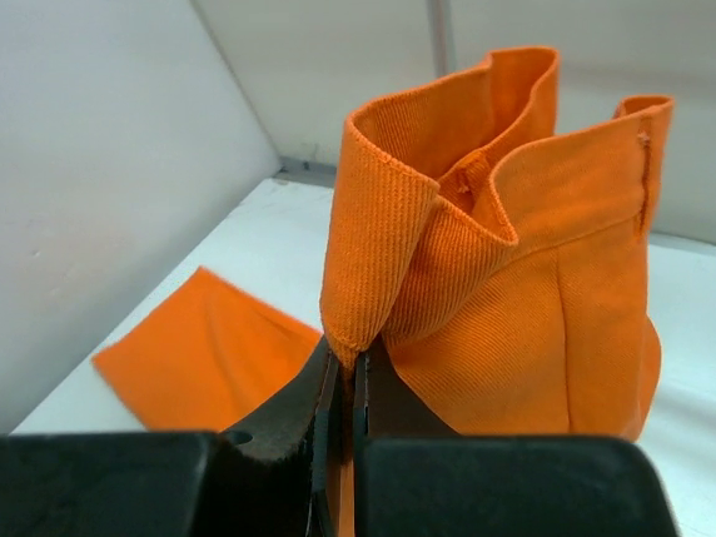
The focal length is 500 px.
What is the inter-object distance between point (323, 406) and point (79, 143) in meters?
0.835

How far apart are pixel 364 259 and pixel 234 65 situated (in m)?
0.930

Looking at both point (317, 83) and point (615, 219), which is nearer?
point (615, 219)

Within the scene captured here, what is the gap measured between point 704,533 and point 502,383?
40.4cm

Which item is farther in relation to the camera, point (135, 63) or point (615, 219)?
point (135, 63)

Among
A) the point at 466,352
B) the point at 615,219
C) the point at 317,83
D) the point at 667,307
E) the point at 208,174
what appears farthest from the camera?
the point at 208,174

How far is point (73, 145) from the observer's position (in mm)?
767

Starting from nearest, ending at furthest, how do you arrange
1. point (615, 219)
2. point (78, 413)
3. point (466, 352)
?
1. point (466, 352)
2. point (615, 219)
3. point (78, 413)

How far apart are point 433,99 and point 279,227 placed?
779 mm

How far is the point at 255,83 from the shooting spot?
93.0 centimetres

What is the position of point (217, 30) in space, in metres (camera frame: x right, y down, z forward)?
(-0.249, -0.421, 0.884)

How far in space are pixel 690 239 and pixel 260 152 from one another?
78.8cm

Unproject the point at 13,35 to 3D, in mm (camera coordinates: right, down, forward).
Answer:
(-462, -312, 674)

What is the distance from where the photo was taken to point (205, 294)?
822 mm

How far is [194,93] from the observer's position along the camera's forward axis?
0.897 meters

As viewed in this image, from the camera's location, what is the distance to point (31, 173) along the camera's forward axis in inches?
28.90

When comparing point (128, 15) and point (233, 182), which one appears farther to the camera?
point (233, 182)

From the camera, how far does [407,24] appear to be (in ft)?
2.192

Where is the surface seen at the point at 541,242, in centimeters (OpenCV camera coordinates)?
(6.2, -0.9, 16.5)

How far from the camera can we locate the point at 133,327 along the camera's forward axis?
0.826m

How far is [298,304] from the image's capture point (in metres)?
0.751

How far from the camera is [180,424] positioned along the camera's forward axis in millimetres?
649

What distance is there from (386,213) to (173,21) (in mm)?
890
